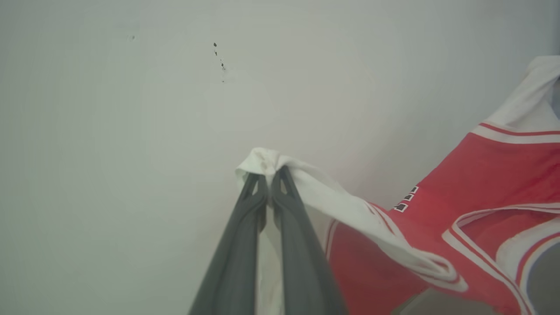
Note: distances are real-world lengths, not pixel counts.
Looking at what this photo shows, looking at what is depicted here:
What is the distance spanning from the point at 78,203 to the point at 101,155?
0.089 m

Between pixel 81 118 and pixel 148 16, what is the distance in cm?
15.2

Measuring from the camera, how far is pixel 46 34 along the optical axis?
230mm

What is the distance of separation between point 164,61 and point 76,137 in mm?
144

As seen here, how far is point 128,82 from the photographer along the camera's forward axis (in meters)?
0.259

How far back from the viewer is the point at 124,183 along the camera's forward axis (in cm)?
32.1

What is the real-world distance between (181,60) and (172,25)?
4.5 cm

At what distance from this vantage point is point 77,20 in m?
0.237

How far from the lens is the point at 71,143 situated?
0.254 m

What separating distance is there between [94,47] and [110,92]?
0.055 m

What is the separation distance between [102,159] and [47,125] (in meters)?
0.069

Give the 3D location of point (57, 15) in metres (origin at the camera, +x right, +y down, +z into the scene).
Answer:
(-0.273, -0.167, 0.242)

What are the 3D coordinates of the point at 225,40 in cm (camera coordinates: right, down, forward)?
(-8.3, -16.8, 32.4)

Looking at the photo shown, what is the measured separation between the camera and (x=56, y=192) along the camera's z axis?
0.857 feet

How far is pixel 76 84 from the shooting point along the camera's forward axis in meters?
0.243

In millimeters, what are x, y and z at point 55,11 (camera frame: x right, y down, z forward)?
(-276, -172, 242)

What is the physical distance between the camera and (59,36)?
0.788ft

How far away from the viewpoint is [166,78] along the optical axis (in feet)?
0.956
